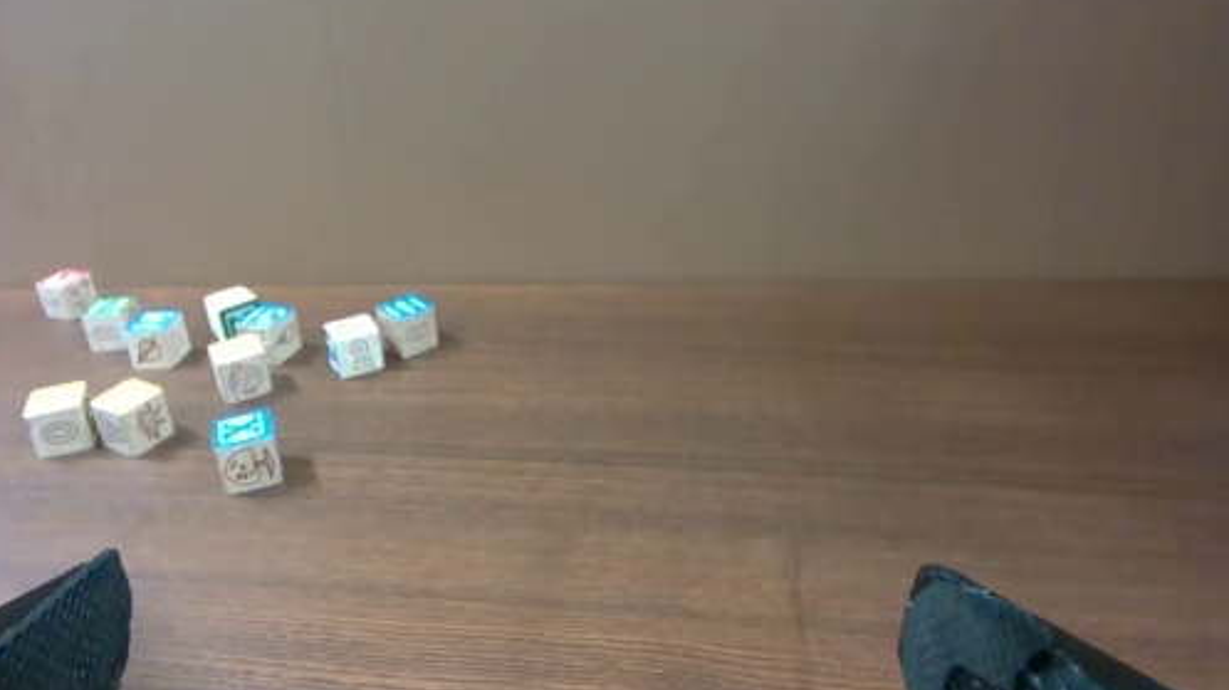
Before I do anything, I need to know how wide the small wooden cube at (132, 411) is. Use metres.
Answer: It's about 0.040 metres across.
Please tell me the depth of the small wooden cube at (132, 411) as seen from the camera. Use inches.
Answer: Its depth is about 17.6 inches.
